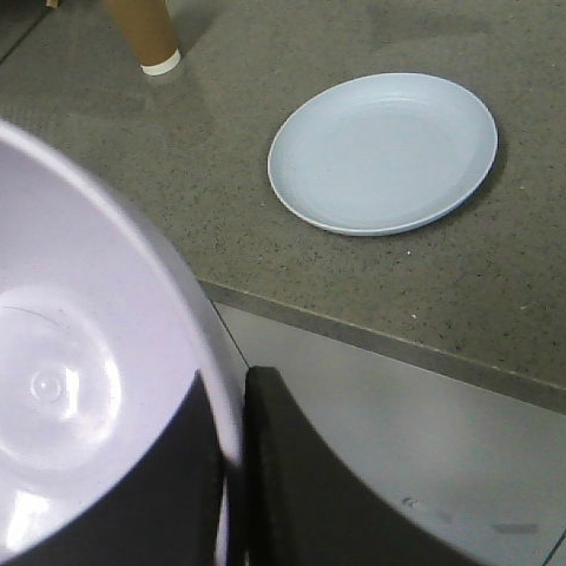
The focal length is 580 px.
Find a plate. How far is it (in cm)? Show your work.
Location: (382, 153)
Edge pixels: (269, 177), (495, 131)
Apparent size = sqrt((495 - 269)^2 + (177 - 131)^2) = 231 px
Actual size: about 21.9 cm
Depth = focal length * actual size / apparent size = 580 * 21.9 / 231 = 55.0 cm
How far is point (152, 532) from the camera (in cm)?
6.3
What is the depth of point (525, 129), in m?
0.581
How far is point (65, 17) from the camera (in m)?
1.014
